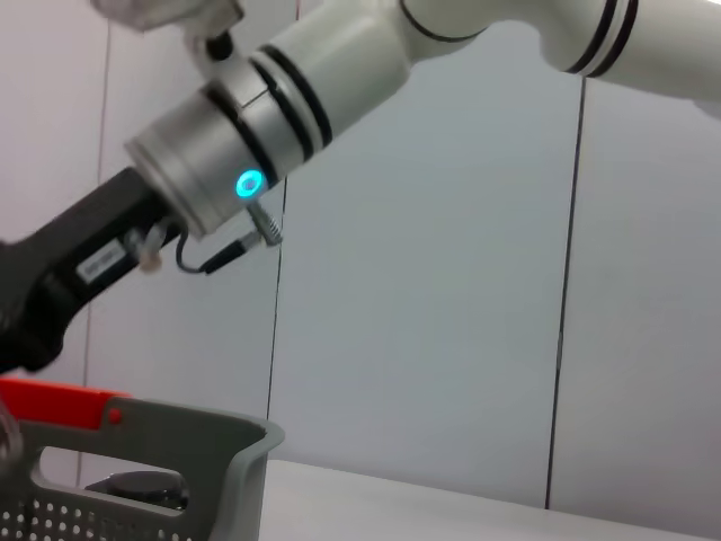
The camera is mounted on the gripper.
the spot at pixel (249, 362) z-depth: 35.3 in
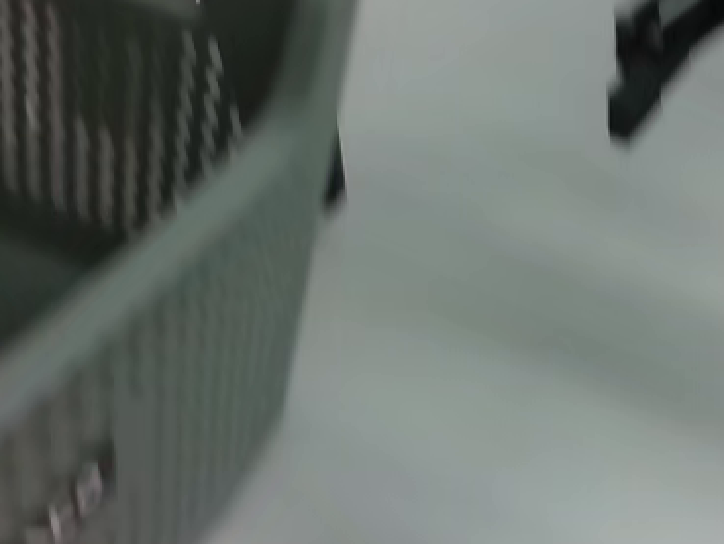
the spot at pixel (707, 187) z-depth: 23.8 in
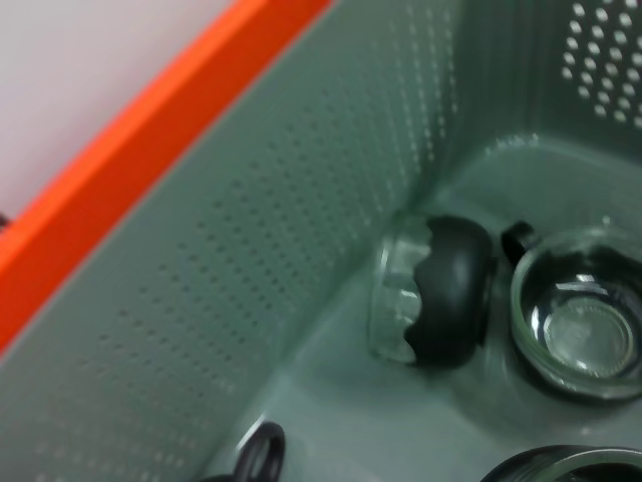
the spot at pixel (365, 371) z-depth: 12.4 in
